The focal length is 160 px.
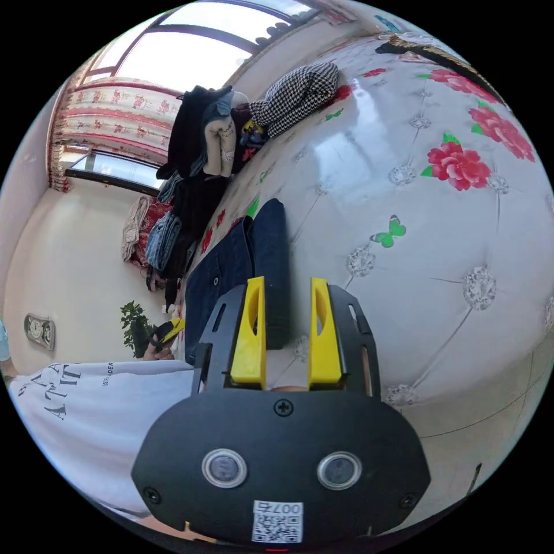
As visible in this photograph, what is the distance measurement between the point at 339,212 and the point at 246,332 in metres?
0.185

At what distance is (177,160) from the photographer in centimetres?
43.3

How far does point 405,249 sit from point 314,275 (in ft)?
0.358

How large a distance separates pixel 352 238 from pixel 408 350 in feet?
0.420

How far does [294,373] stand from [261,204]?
1.123 ft

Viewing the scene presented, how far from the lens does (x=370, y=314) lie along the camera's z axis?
13.8cm

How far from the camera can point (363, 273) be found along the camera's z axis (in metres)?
0.152

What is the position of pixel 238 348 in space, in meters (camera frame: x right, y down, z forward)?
(-0.019, 0.030, 0.070)

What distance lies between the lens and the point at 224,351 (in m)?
0.068

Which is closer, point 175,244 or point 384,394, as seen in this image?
point 384,394

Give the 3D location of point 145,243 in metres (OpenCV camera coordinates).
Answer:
(-1.173, -0.345, 1.119)

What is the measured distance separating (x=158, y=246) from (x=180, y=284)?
0.384 metres

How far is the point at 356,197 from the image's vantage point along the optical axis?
17.1 cm

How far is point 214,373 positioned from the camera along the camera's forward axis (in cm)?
6.0

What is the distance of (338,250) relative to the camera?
0.180 m

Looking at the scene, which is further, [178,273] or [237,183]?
[178,273]

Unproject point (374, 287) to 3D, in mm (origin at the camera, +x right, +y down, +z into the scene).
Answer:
(93, 4, 140)

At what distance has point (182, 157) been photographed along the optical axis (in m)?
0.428

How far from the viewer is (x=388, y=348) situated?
118 mm

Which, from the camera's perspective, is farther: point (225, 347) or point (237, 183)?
point (237, 183)

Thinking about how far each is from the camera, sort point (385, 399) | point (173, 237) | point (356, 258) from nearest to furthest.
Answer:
point (385, 399) < point (356, 258) < point (173, 237)

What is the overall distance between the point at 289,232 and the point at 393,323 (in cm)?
19.5

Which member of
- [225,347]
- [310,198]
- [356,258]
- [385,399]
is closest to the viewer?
[225,347]
